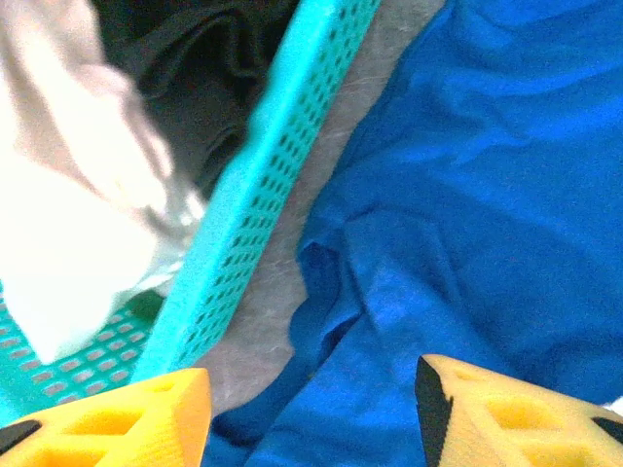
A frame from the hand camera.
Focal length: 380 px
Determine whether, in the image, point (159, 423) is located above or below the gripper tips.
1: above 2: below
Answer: 2
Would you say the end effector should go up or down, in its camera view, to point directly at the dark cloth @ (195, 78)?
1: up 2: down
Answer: 1
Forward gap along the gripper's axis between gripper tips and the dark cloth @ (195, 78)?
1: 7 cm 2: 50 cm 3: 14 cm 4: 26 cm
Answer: 1
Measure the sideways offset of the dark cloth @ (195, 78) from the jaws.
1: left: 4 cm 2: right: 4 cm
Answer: 1
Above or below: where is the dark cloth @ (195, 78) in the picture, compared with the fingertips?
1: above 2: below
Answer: 1
